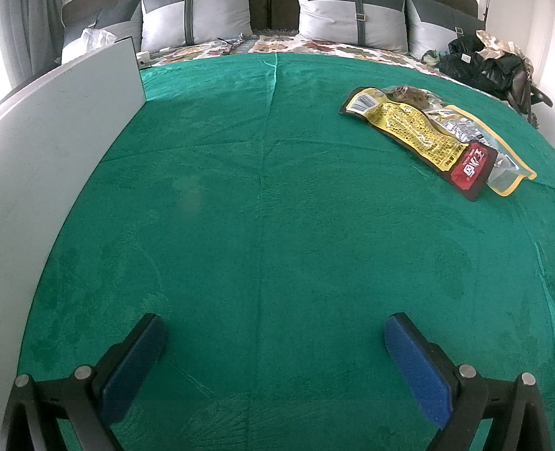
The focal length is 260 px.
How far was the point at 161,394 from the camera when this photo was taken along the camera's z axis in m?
0.085

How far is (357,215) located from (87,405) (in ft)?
0.516

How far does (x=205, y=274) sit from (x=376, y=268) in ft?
0.289

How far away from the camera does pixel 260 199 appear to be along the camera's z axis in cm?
15.8

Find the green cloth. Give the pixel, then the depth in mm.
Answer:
(262, 205), 155 mm

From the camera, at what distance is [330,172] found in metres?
0.176

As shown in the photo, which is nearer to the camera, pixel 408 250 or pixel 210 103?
pixel 408 250

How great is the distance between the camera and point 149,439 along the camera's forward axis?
0.070 m

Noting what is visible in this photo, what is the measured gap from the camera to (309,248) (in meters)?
0.135

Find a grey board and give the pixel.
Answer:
(39, 155)

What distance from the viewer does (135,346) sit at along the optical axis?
3.01 inches

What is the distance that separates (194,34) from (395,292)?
1235 mm

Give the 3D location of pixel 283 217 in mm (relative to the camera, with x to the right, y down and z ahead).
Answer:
(3, -5, 149)

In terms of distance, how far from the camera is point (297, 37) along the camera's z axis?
94.0 centimetres

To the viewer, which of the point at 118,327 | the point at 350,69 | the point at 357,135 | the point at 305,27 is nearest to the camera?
the point at 118,327

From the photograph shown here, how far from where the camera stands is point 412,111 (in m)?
0.208

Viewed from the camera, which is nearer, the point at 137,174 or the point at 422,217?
the point at 422,217

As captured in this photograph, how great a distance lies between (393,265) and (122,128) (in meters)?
0.286

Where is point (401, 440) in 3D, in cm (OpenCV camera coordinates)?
(5.4, 9.0, 7.0)
